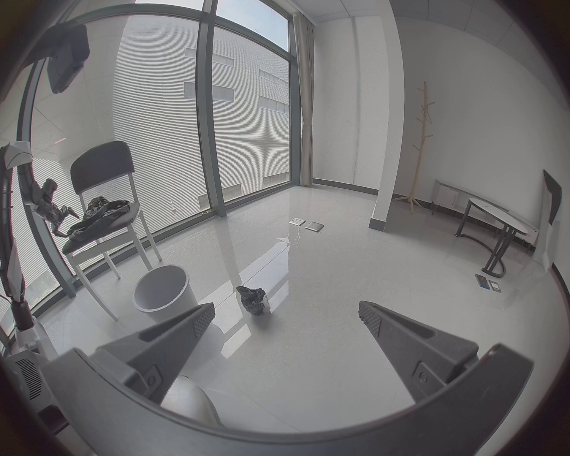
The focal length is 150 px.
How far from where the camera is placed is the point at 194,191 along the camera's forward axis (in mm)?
1315

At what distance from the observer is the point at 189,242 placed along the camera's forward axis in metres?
1.067

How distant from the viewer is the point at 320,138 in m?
2.272

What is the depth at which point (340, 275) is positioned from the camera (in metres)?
0.802

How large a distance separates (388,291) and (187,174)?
1.724 metres

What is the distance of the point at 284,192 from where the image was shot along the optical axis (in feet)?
7.148

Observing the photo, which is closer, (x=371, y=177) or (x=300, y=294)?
(x=300, y=294)

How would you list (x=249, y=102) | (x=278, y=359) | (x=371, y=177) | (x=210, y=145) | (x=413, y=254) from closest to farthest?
(x=278, y=359) < (x=413, y=254) < (x=210, y=145) < (x=249, y=102) < (x=371, y=177)

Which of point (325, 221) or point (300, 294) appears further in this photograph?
point (325, 221)

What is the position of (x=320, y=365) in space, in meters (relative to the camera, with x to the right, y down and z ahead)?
(0.126, 0.480, 0.418)

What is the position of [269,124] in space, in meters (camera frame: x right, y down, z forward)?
(-0.199, -1.377, 1.814)

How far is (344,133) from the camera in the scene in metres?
2.045

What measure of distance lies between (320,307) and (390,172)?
1080mm

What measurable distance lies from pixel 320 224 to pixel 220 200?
0.957 m

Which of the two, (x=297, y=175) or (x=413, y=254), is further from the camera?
(x=297, y=175)

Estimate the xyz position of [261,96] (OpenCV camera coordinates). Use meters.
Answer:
(-0.288, -1.637, 1.539)

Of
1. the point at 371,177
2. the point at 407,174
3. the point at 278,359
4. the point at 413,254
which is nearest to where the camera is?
the point at 278,359

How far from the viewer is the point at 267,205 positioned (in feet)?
5.694

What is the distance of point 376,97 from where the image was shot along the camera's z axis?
5.032 ft

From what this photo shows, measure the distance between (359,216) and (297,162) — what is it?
4.615 ft

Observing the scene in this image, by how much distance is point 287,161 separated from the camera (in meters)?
2.366

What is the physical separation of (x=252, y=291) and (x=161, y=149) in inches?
51.18

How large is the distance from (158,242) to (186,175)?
0.634m
